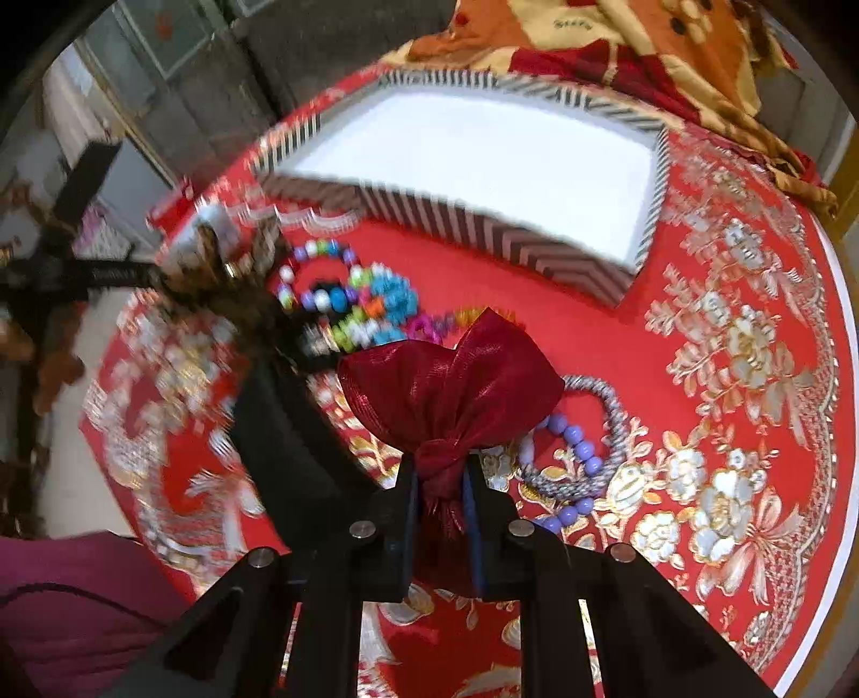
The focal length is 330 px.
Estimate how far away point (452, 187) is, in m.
0.217
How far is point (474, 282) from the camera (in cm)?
18.7
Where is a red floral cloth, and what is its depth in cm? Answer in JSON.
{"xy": [702, 473], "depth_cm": 12.8}
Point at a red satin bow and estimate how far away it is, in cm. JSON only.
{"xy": [430, 401], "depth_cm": 12.4}
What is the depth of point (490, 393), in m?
0.120
